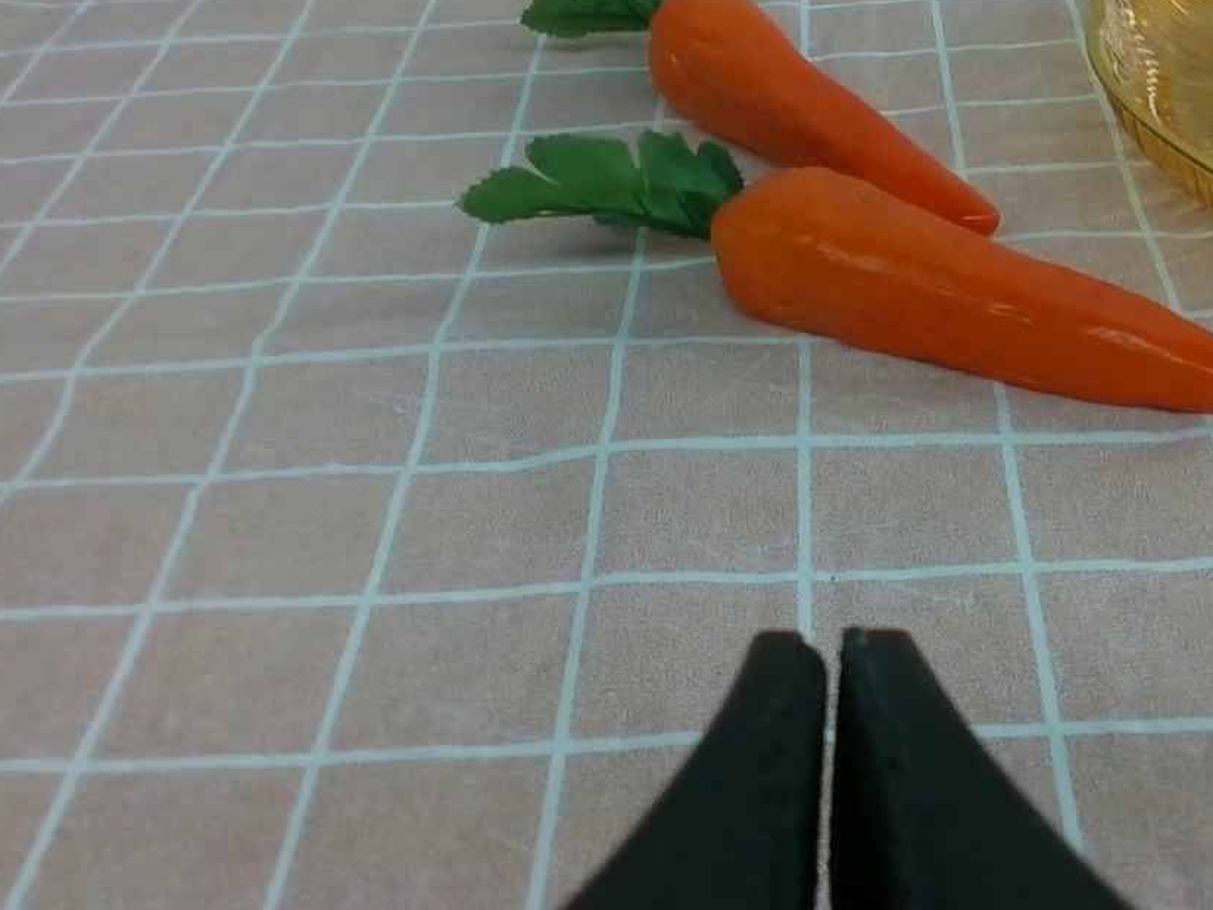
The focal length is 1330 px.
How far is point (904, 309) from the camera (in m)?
0.326
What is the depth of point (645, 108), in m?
0.447
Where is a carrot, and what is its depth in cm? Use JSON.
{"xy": [842, 264], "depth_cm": 32.6}
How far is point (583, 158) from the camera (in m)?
0.359
